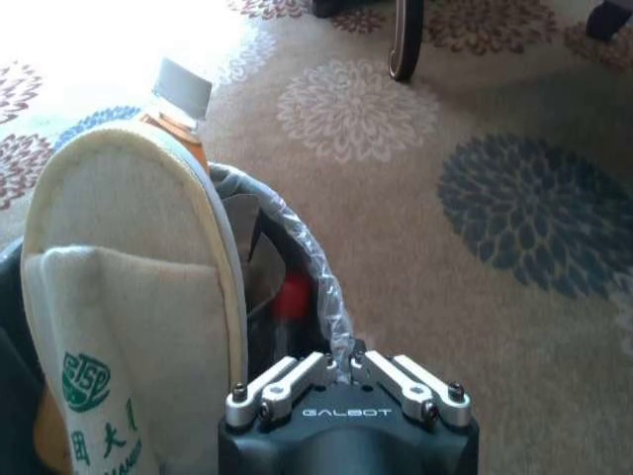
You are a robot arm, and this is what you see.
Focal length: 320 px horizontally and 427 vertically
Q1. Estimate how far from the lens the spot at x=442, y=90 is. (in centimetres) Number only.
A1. 91.7

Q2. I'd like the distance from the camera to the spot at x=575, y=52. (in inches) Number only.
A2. 39.5

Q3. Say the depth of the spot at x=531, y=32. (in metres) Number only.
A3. 1.105

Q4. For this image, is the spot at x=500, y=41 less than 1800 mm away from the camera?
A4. yes

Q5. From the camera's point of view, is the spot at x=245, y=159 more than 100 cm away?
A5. no

